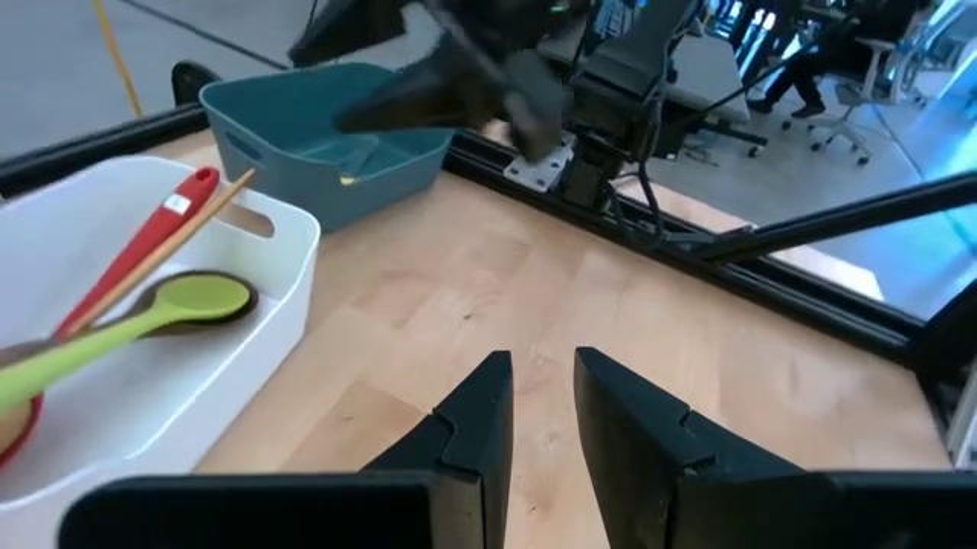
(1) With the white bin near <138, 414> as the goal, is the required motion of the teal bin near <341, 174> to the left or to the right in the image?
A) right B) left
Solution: B
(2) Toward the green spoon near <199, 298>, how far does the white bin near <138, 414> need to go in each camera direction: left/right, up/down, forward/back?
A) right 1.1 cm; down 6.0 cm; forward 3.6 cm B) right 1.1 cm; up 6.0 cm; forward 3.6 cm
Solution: B
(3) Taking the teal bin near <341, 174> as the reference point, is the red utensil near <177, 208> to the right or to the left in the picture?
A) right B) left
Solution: B
